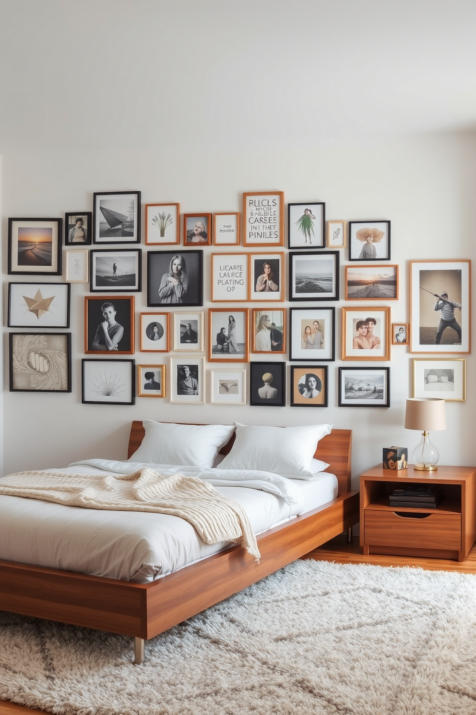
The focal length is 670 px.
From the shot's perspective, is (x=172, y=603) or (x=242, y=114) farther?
(x=242, y=114)

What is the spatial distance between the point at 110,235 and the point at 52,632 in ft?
9.93

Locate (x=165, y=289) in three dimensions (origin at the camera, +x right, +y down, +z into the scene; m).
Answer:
(-0.53, -0.50, 4.93)

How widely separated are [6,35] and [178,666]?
9.46ft

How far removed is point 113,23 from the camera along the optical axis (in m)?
3.07

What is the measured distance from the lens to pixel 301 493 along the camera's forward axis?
374 cm

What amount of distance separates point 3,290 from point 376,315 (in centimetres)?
282

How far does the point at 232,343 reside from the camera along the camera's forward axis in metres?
4.83

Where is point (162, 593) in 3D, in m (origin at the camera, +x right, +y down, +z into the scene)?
(-0.28, 0.87, 2.48)

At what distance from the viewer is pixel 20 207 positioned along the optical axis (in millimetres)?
5148

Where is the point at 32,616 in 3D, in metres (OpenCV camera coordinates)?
(-0.82, 1.03, 2.70)

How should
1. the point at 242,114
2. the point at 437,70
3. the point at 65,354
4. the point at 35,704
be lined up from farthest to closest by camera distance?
the point at 65,354, the point at 242,114, the point at 437,70, the point at 35,704

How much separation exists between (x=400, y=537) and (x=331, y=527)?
0.43m

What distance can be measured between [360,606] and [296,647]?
60 cm

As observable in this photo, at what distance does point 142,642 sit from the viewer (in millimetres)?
2467

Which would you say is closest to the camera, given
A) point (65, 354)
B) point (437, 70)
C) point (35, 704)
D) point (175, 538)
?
point (35, 704)

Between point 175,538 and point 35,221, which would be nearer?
point 175,538

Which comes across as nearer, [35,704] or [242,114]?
[35,704]

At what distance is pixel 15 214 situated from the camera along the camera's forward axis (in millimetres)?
5160

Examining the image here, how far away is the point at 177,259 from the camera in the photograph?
4.91 m

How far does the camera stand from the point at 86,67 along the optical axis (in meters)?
3.56

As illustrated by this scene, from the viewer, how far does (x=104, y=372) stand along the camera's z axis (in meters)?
5.01

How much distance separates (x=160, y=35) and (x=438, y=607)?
2.97 meters
